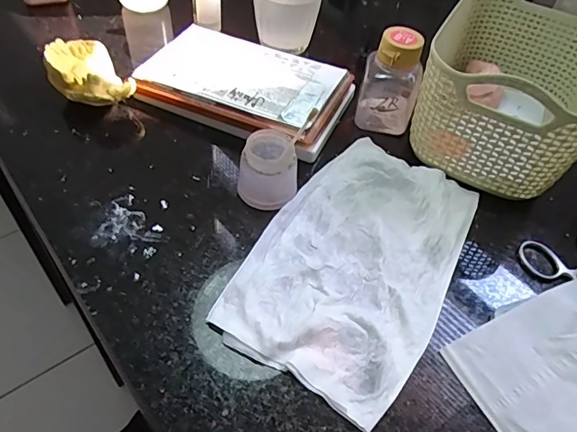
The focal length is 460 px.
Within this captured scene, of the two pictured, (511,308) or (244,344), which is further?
(511,308)

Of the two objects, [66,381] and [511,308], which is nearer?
[511,308]

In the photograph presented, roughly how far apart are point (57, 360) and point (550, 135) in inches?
41.29

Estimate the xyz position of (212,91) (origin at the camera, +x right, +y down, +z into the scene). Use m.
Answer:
(-0.056, -0.092, 0.341)

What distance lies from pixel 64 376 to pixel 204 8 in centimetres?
90.5

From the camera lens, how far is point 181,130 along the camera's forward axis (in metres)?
0.345

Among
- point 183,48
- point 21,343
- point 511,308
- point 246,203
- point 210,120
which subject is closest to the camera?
point 511,308

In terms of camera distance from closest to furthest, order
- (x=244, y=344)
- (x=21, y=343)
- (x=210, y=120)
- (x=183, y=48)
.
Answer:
(x=244, y=344) < (x=210, y=120) < (x=183, y=48) < (x=21, y=343)

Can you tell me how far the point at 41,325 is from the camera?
98.4 cm

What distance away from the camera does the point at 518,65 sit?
395 mm

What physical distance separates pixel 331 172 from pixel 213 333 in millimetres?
143

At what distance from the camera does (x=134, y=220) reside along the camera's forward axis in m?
0.289

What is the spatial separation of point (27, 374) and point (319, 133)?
37.54 inches

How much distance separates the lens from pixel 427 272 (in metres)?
0.280

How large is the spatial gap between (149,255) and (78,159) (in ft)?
0.331

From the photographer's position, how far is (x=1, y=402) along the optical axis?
37.60 inches

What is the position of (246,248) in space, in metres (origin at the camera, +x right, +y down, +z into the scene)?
(-0.025, 0.020, 0.279)

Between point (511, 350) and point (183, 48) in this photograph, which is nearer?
point (511, 350)

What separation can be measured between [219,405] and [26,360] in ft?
3.105

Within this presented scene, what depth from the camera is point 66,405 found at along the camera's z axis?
1.016m

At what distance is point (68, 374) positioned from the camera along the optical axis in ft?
3.326

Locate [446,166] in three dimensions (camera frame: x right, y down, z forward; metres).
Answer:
(0.111, -0.035, 0.324)

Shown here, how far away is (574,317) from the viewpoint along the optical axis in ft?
0.832
